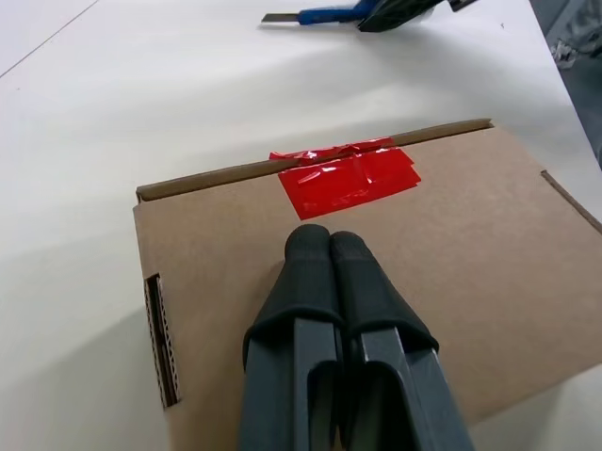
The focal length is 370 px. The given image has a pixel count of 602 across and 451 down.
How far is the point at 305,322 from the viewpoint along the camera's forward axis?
6.3 cm

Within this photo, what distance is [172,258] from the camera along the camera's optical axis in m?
0.104

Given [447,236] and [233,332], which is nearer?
[233,332]

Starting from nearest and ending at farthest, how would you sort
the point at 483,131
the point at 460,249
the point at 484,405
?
the point at 484,405 → the point at 460,249 → the point at 483,131

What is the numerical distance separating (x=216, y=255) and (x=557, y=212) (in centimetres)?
11.5

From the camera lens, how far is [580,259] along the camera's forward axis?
0.377 ft

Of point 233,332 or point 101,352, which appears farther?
point 101,352

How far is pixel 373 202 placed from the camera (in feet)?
0.407

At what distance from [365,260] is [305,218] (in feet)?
0.127

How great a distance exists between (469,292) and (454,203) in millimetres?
34

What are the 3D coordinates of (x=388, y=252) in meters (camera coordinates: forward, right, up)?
(0.111, 0.026, -0.008)

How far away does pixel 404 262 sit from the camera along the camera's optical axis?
10.9 centimetres

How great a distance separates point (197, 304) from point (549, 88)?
0.317 meters

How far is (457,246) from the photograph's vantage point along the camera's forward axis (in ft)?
0.376

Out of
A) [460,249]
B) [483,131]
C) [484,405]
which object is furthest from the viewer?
[483,131]

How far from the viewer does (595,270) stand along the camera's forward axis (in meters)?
0.112

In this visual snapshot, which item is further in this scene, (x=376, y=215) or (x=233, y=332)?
(x=376, y=215)

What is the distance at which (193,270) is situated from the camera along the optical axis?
102 mm

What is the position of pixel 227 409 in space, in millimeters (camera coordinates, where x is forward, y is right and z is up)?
(77, -15, -39)

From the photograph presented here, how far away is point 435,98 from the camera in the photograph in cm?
26.2

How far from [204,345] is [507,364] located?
0.246 feet

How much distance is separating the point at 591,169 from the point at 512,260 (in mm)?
177

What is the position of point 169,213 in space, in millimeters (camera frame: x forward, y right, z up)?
(115, -41, 4)
